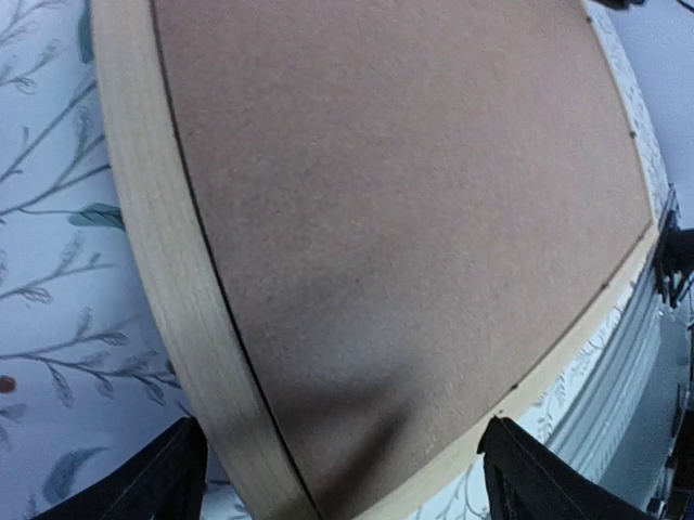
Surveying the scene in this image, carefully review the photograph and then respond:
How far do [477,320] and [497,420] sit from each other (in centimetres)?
6.4

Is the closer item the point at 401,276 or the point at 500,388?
the point at 401,276

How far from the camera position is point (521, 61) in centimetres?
19.4

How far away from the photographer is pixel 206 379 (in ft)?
0.290

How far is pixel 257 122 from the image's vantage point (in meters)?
0.109

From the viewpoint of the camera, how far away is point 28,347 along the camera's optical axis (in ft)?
0.257

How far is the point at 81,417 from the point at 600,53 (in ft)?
1.623

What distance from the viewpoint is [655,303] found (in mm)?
351

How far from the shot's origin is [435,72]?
151mm

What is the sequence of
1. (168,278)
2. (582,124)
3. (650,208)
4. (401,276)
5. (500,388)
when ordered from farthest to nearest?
(650,208)
(582,124)
(500,388)
(401,276)
(168,278)

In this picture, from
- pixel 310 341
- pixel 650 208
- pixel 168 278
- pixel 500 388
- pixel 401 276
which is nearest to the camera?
pixel 168 278

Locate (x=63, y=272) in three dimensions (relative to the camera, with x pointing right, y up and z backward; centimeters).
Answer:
(-8.1, -0.5, -8.6)

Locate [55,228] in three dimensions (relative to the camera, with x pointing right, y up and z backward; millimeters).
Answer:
(-84, 8, -86)

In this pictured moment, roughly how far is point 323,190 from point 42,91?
0.101 m

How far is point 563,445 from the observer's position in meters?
0.210

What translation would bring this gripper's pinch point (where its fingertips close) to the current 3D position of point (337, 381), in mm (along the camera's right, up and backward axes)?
(-2, 11, -20)

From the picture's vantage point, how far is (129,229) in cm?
8.2

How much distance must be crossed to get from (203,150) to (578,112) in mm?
269

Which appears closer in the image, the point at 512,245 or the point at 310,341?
the point at 310,341

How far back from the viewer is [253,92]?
0.356 ft

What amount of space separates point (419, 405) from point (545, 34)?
0.278m

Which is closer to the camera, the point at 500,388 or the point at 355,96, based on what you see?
the point at 355,96

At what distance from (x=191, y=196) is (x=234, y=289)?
0.029 metres

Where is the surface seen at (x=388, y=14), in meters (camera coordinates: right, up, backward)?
(0.020, 0.108, -0.141)

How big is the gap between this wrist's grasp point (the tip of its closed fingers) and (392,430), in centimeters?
3.4

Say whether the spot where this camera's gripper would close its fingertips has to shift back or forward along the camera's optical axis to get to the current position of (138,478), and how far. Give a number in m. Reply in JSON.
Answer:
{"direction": "back", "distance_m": 0.034}

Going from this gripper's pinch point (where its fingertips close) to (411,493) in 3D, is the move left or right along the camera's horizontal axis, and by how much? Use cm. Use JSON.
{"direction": "right", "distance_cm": 2.6}
